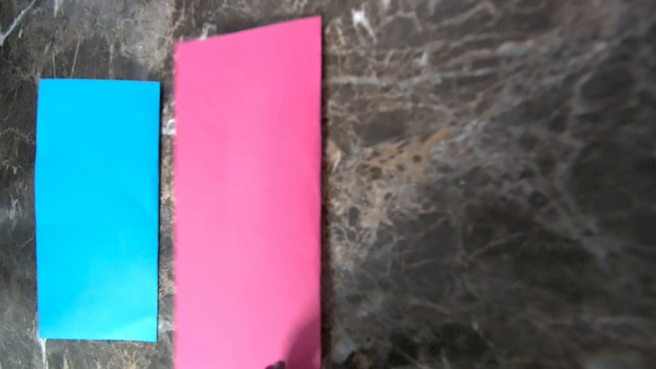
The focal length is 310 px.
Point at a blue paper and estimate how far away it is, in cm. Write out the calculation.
Pixel: (96, 160)
Endpoints: (35, 209), (158, 210)
Size in the image = √((158 - 35)² + (210 - 209)²) = 123 px
True size ≈ 6.0 cm
Depth = focal length · true size / size in the image = 310 · 6.0 / 123 = 15.1 cm
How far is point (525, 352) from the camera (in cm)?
7.2
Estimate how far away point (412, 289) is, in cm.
8.7
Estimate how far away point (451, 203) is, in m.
0.082
